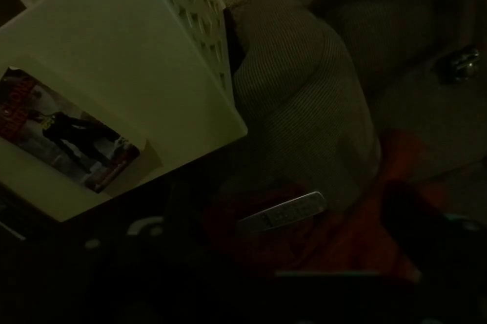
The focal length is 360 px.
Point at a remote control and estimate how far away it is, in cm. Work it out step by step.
Location: (282, 214)
Edge pixels: (238, 229), (325, 199)
Size in pixels = √((325 - 238)² + (229 - 199)²) = 92 px
True size ≈ 16.2 cm
Depth = focal length × true size / size in pixels = 360 × 16.2 / 92 = 63.4 cm
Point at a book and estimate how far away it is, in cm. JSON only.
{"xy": [63, 128], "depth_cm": 43.4}
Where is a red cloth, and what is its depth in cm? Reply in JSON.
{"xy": [361, 238], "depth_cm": 66.3}
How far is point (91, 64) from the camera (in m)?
0.42
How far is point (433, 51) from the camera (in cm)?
77.9
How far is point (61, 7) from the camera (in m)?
0.38
